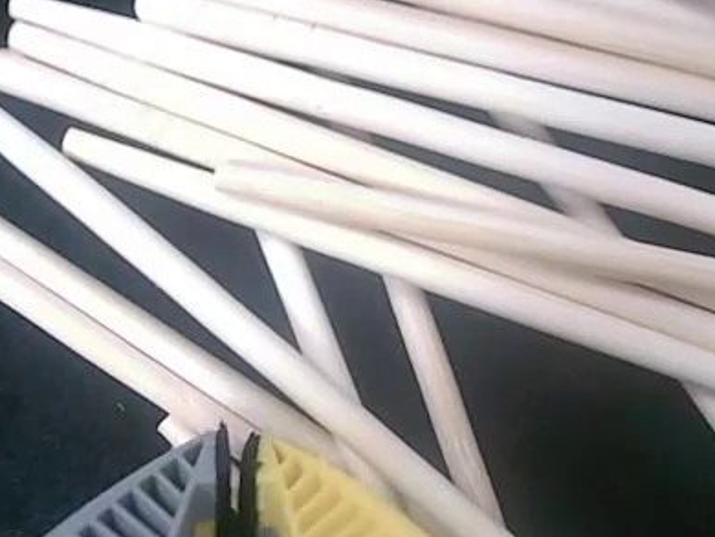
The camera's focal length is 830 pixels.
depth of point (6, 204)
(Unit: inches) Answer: About 5.6 in.
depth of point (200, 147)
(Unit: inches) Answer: About 5.6 in.
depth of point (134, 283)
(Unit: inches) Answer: About 5.6 in.
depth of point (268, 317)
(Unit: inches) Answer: About 5.5 in.
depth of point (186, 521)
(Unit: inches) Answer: About 4.2 in.
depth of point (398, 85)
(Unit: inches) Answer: About 5.6 in.
